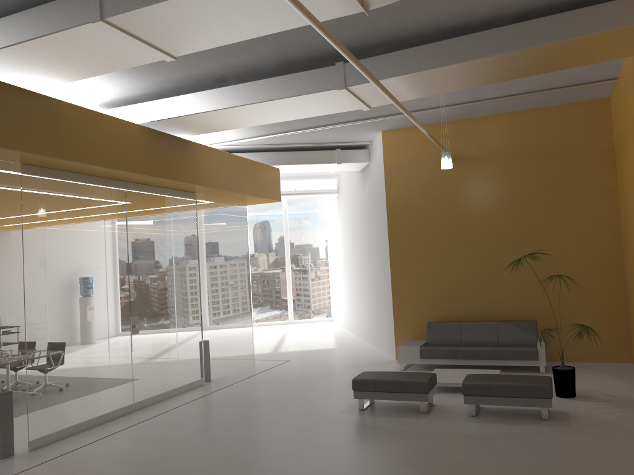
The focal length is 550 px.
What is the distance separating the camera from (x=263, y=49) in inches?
256

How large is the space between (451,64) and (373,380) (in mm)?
3961

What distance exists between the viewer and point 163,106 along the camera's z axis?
24.9 feet

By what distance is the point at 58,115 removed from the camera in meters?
6.28

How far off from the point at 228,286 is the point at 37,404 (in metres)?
4.33

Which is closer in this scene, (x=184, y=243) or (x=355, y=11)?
(x=355, y=11)

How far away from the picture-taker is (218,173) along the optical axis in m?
9.29

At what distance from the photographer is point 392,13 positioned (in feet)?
18.9

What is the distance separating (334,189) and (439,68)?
1014cm

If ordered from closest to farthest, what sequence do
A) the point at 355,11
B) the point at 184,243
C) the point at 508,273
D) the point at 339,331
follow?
the point at 355,11 < the point at 184,243 < the point at 508,273 < the point at 339,331

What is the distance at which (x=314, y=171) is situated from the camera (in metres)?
12.7

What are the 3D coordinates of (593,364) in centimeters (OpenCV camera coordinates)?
(462, 213, 918)

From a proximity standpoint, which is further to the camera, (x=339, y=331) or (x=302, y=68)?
(x=339, y=331)

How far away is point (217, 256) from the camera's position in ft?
32.7

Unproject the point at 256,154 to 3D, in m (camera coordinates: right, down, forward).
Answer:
(-1.30, -1.78, 11.74)

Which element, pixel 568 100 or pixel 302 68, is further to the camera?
pixel 568 100

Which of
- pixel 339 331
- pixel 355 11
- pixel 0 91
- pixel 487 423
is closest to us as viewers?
pixel 355 11

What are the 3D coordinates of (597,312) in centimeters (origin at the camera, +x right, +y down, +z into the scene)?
(478, 128, 934)

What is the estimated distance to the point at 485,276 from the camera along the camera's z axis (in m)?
10.1

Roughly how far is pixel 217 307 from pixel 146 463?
14.4ft

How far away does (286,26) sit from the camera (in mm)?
5013

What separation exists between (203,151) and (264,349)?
5767mm

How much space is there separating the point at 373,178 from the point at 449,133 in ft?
6.76
